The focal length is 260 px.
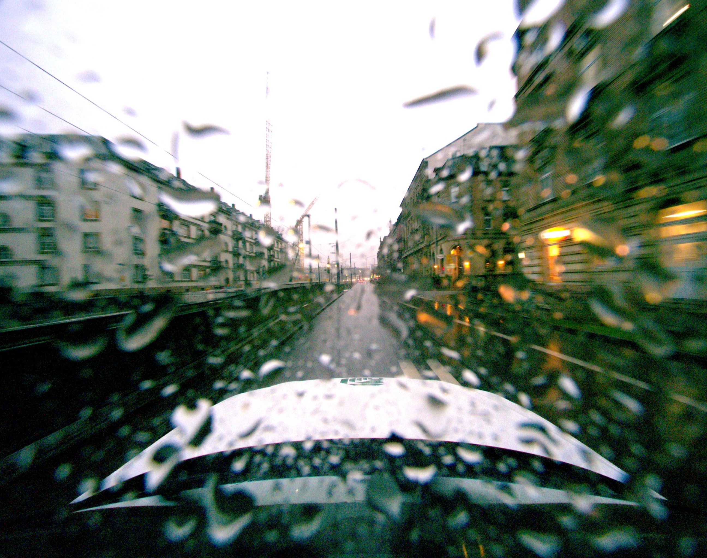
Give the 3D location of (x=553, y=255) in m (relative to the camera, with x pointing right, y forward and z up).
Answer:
(11.35, 15.44, 1.28)

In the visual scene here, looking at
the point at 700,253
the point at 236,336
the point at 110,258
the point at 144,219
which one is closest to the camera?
the point at 236,336

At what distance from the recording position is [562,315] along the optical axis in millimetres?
9330

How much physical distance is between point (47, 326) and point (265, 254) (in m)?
61.2

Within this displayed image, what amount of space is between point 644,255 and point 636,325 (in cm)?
450

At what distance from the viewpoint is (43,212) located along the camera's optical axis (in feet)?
86.8

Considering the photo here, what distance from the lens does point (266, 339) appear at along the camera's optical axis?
6.20 m

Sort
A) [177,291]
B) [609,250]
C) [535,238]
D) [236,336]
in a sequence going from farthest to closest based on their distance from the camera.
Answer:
[177,291] > [535,238] > [609,250] > [236,336]

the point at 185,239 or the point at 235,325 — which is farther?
the point at 185,239

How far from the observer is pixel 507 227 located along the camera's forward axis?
17725mm

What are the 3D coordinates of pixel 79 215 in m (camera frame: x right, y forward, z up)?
(-28.17, 26.70, 6.21)

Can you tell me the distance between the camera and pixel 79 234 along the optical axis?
2664 cm

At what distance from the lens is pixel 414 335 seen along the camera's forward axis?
707cm

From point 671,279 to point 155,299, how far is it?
40.7 meters

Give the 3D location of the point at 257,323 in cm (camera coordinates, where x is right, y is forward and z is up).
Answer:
(-240, 631, -107)

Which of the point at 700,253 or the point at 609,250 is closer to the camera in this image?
the point at 700,253

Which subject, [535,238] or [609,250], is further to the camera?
[535,238]

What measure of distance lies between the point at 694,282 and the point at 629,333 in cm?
507

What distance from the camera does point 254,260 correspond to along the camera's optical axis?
61.8 m

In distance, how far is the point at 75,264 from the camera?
87.2ft

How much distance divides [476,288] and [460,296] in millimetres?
2574

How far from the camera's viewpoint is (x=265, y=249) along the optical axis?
6912cm

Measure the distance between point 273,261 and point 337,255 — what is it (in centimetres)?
4691
